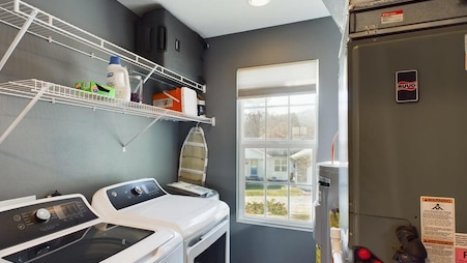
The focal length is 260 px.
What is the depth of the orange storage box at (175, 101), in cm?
223.0
